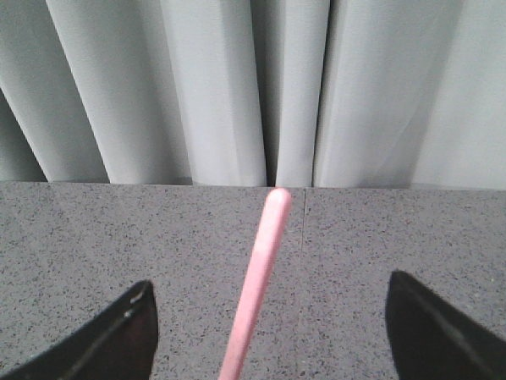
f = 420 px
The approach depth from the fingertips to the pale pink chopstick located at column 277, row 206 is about 1.2 inches.
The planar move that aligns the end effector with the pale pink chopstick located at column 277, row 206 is 0.0 inches left and 0.7 inches up.
